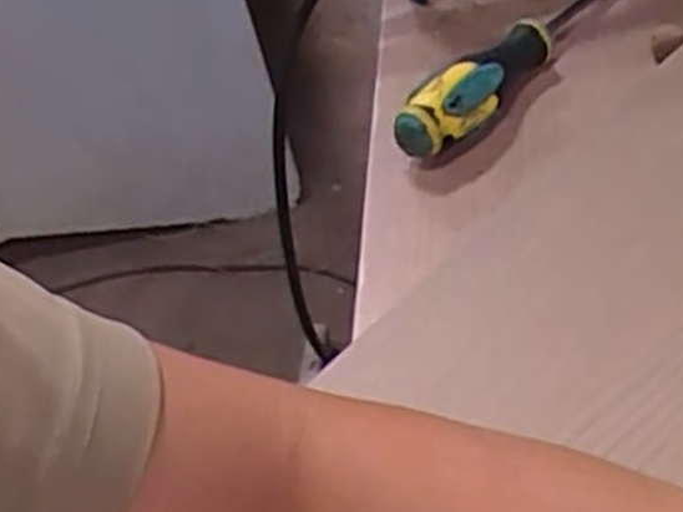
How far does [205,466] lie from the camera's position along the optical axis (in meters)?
0.260

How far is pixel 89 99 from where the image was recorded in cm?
170.2

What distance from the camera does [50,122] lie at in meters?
1.767

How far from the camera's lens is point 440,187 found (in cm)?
49.6

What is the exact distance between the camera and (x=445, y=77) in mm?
497

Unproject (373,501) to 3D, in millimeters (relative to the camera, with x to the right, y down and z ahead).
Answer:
(9, 67, 261)

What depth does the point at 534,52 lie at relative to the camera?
54.2 centimetres

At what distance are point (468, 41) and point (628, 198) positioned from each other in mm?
177

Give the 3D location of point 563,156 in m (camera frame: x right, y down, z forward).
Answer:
(0.115, -0.052, 0.496)

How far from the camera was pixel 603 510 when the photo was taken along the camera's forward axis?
10.27 inches

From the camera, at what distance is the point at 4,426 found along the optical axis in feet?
0.747

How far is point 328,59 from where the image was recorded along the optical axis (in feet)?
6.956

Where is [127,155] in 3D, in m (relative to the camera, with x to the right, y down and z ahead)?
(-0.343, -0.160, 1.739)
